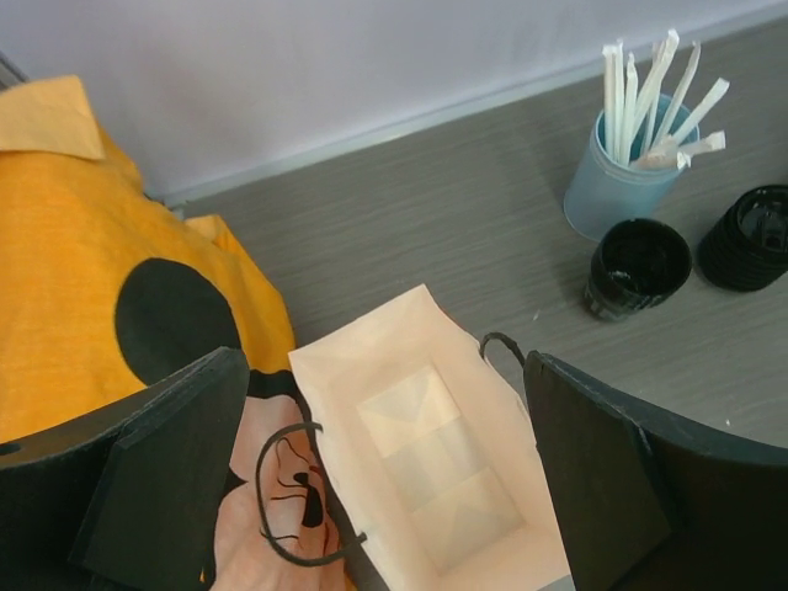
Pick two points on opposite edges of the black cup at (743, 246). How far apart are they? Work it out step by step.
True size ~ 11.1 cm
Opposite edges: (743, 196), (743, 291)
Size in the image = 291 - 196 = 95 px
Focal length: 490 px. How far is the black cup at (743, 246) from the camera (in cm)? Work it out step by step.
Depth = focal length * true size / size in the image = 490 * 11.1 / 95 = 57.3 cm
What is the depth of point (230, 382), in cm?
13.2
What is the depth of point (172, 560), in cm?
9.8
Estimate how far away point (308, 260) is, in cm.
67.2
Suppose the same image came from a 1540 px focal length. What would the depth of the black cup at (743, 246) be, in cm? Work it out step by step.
Depth = focal length * true size / size in the image = 1540 * 11.1 / 95 = 179.9 cm
